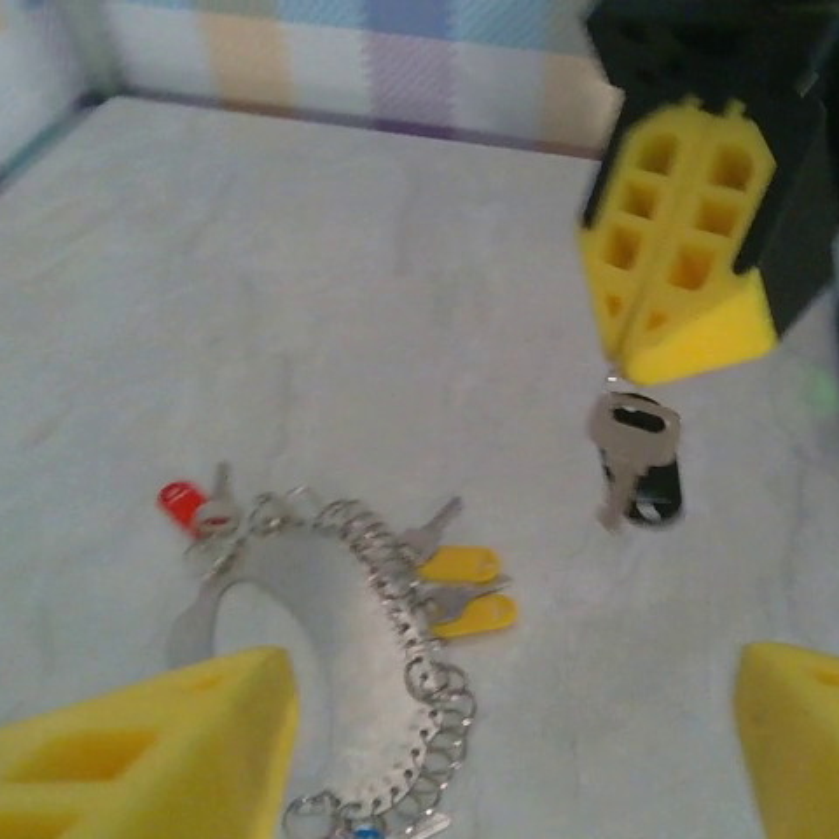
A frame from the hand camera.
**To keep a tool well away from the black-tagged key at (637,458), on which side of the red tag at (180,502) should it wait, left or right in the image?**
left

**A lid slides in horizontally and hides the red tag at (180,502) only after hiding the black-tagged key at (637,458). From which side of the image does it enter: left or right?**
right

